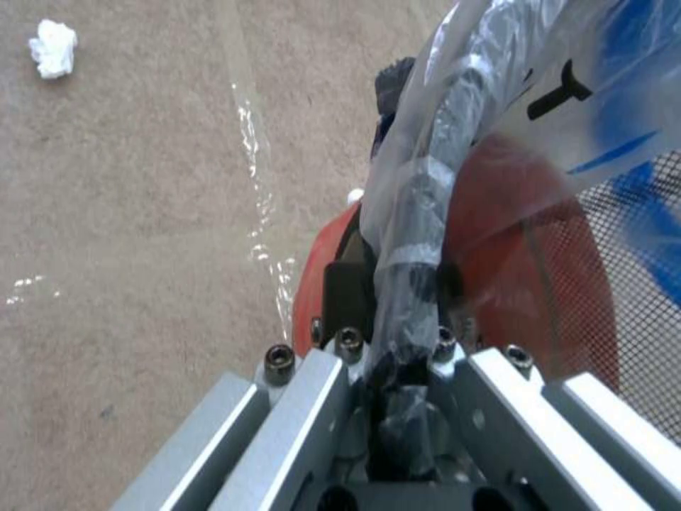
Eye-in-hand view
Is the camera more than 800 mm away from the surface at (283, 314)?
Nope
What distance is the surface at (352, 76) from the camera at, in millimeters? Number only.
729
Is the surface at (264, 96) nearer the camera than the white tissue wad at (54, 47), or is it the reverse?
white tissue wad at (54, 47)
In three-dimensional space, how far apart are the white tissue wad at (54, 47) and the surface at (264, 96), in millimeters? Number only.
284
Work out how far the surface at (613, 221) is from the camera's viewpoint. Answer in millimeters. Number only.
185
